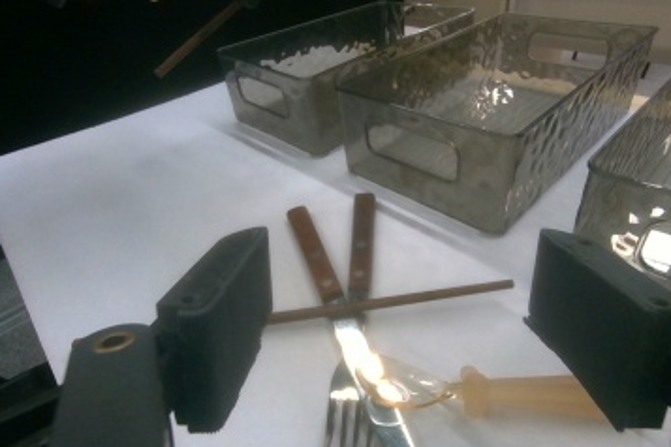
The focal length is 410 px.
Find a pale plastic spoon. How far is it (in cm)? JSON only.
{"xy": [401, 387], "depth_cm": 20.0}
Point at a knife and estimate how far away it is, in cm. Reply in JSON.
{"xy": [386, 416], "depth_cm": 19.0}
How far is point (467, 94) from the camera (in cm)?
45.9
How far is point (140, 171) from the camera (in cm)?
39.6
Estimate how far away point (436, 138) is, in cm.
26.4
